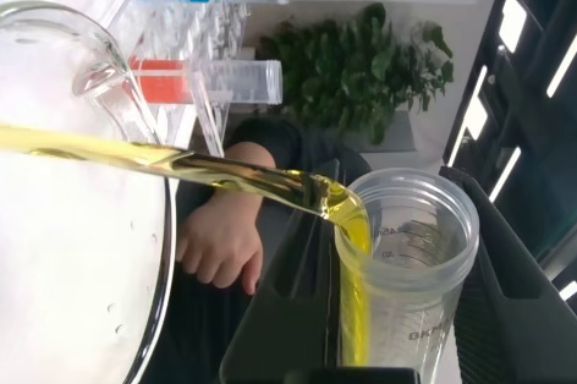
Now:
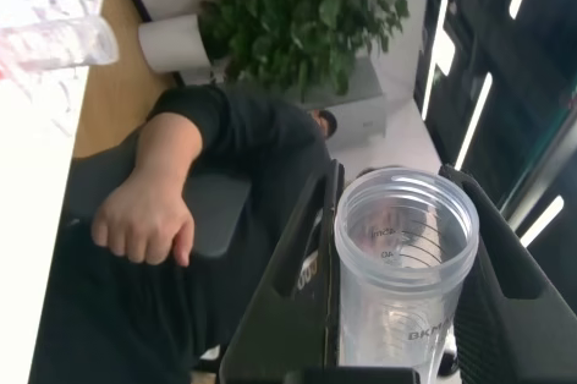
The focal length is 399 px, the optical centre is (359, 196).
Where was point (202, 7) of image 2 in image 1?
[261, 43]
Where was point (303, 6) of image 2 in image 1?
[356, 57]
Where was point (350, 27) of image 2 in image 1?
[396, 83]
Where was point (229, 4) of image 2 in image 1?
[287, 44]
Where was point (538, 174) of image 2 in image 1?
[557, 254]
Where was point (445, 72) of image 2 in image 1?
[474, 138]
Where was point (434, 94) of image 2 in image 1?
[460, 157]
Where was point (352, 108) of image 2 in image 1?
[384, 157]
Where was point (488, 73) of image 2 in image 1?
[517, 146]
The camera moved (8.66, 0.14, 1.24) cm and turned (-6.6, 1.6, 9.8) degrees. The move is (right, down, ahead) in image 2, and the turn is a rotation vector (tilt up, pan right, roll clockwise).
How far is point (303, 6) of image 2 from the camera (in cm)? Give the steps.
In image 1: (356, 57)
Lens distortion: small
Without the rotation = (356, 57) rotated by (6.6, -1.6, -9.8) degrees = (316, 7)
Shift in x = 316 - 303 = 13 px
Pixels from centre = 316 - 359 = -43 px
Depth = (focal length · move right - pixels from centre · move ahead) / shift = (399 · 8.66 - (-43) · 1.24) / 13 = (3455.34 - (-53.32)) / 13 = 3508.66 / 13 = 269.9 cm
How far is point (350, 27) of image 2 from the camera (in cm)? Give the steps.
In image 1: (396, 83)
Lens distortion: small
Without the rotation = (396, 83) rotated by (6.6, -1.6, -9.8) degrees = (362, 28)
Shift in x = 362 - 350 = 12 px
Pixels from centre = 362 - 359 = 3 px
Depth = (focal length · move right - pixels from centre · move ahead) / shift = (399 · 8.66 - 3 · 1.24) / 12 = (3455.34 - 3.72) / 12 = 3451.62 / 12 = 287.6 cm
